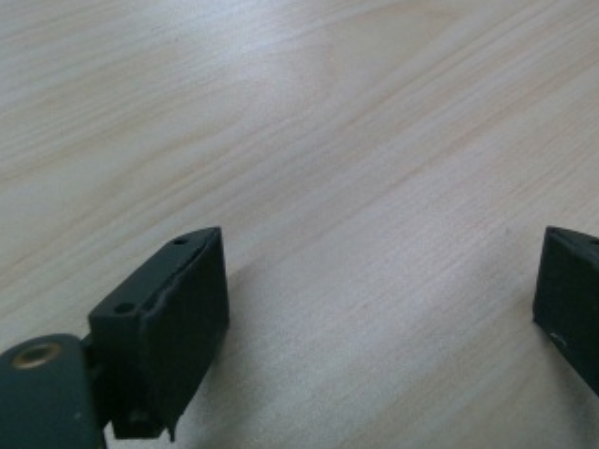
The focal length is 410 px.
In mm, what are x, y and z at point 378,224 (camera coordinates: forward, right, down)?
(114, 22, 0)

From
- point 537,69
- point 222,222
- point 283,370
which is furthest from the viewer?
point 537,69

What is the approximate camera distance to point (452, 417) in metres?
0.090

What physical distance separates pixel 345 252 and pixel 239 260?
29 millimetres

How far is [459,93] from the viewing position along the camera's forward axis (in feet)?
0.447

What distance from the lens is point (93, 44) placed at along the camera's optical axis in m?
0.162

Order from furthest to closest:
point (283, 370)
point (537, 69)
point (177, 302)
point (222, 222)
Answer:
point (537, 69), point (222, 222), point (283, 370), point (177, 302)

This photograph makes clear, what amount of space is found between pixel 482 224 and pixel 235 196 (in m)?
0.071

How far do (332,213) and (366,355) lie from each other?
4.0 centimetres

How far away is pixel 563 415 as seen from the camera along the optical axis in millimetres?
87

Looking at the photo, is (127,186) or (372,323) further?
(127,186)

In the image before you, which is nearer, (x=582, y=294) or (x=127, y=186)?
(x=582, y=294)

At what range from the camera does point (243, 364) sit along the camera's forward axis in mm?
100

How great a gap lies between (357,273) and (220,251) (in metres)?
0.038

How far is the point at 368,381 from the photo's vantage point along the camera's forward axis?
95 millimetres

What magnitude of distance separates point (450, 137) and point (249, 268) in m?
0.075

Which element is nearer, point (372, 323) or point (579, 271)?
point (579, 271)

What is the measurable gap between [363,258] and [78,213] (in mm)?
83

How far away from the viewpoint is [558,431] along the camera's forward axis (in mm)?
86

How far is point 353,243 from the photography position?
11.2 cm

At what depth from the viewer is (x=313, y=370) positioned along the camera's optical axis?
0.097m

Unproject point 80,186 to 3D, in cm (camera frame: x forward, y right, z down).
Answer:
(13.0, -6.5, -1.1)

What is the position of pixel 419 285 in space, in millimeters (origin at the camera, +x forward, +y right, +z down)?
(105, 32, 16)
